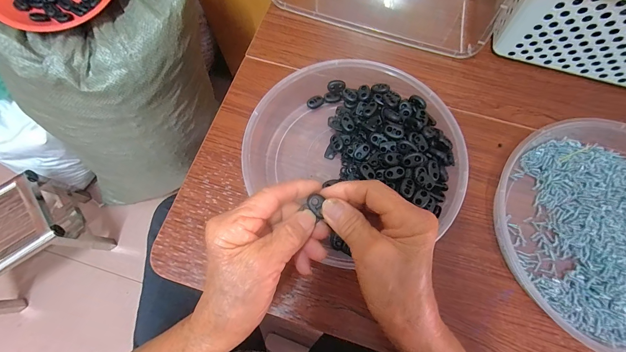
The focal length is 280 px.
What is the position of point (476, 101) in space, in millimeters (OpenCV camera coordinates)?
(209, -95, 357)

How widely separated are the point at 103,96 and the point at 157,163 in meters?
0.198

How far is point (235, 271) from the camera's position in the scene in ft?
0.593

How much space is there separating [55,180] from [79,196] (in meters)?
0.080

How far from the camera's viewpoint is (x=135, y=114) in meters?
0.483

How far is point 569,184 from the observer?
0.310 meters

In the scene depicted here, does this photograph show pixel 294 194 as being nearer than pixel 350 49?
Yes

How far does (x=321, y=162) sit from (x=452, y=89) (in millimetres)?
199

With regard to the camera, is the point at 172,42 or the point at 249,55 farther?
the point at 172,42

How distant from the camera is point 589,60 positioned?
0.341 m

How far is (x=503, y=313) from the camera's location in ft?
0.914

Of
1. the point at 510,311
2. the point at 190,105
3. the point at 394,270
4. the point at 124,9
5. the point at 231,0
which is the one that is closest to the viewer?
the point at 394,270

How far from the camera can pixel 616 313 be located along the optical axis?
0.267 metres

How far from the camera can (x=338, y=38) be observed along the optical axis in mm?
391

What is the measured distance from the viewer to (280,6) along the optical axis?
1.310ft

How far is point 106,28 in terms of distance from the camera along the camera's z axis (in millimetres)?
425

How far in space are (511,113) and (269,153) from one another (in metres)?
0.304

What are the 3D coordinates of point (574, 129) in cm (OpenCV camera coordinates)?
(29.6, -5.2, 31.8)

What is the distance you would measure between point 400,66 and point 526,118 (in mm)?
169

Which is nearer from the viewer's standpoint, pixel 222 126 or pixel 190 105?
pixel 222 126

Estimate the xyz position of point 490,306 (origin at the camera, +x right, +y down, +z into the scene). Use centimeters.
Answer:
(17.7, 13.1, 28.0)

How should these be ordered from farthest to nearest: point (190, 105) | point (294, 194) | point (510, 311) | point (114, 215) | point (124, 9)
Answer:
1. point (114, 215)
2. point (190, 105)
3. point (124, 9)
4. point (510, 311)
5. point (294, 194)

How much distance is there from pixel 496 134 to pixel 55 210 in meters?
1.116
